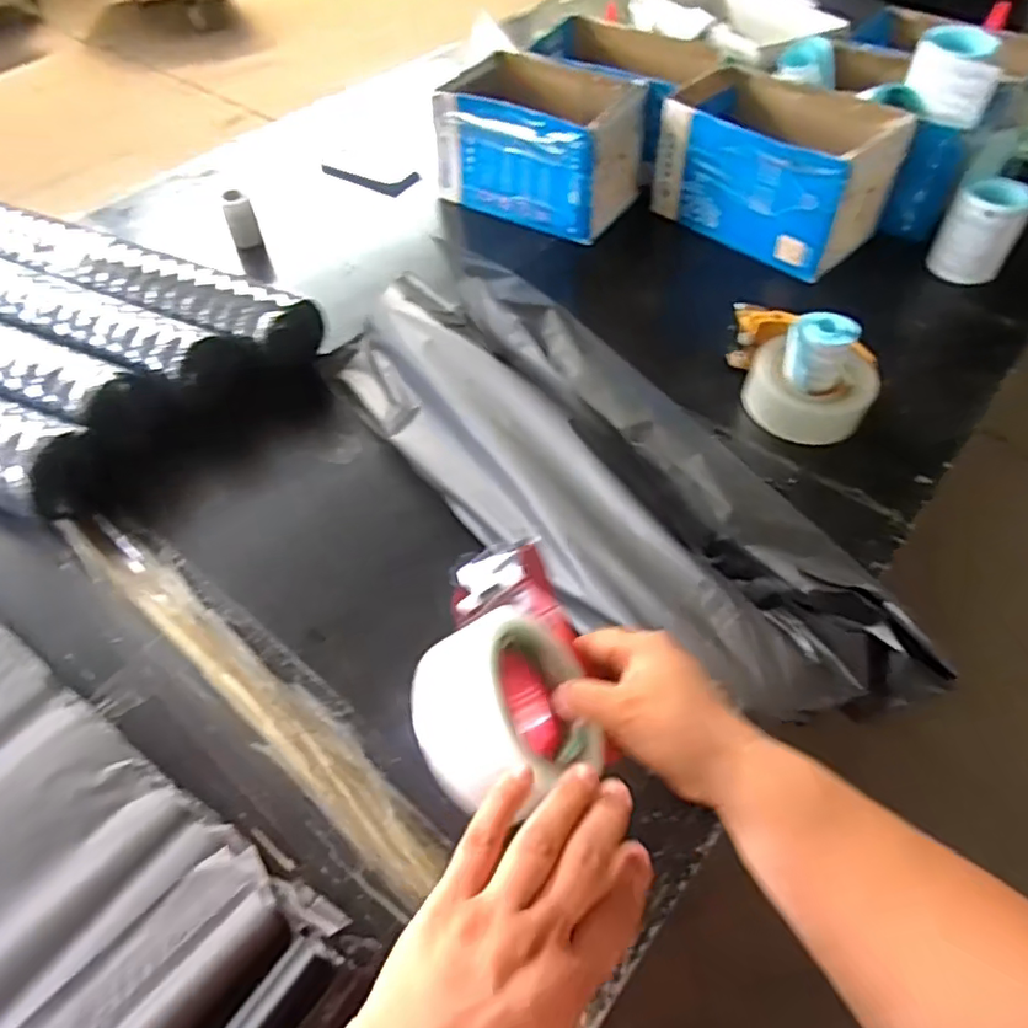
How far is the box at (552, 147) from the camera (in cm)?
103.2
